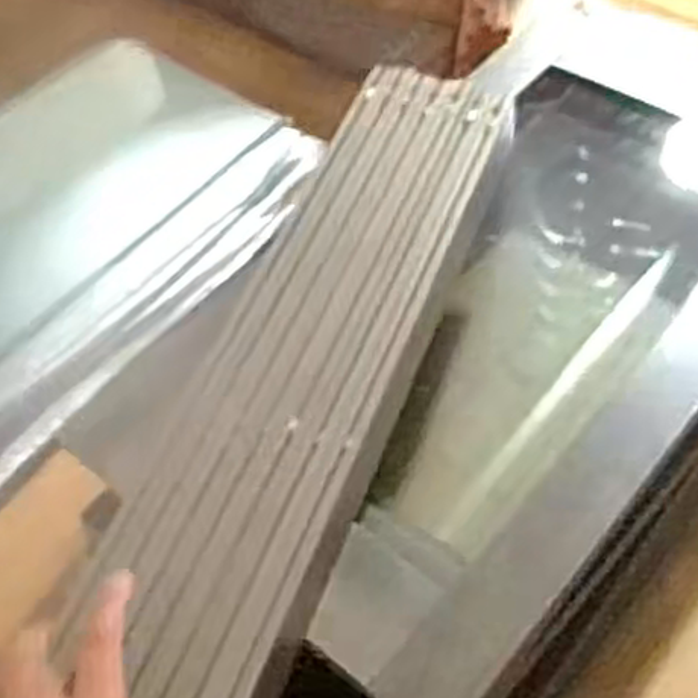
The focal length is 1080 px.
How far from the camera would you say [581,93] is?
82.8 centimetres

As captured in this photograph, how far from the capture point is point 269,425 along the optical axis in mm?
596

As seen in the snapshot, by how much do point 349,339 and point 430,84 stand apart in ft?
0.78

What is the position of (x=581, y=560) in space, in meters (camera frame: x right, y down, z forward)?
(0.123, 0.111, 0.587)

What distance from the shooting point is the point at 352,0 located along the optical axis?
3.320 ft

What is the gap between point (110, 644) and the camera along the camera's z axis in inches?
18.87

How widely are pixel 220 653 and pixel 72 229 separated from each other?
480mm

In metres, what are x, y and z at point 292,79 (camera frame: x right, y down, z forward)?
(-0.054, -0.257, 1.013)

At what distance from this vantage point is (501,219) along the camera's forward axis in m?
0.79

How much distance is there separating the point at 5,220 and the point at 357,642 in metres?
0.53

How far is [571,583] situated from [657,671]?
0.296 feet

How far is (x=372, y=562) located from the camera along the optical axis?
1.948ft

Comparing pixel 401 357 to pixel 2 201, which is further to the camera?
pixel 2 201

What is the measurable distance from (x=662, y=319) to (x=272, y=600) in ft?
1.07

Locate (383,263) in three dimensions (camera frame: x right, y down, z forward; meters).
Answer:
(0.021, -0.054, 0.667)

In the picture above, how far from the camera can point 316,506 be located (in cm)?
56.2

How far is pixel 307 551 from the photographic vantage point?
0.55m

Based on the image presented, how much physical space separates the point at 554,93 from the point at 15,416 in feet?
1.53

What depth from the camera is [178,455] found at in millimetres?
585
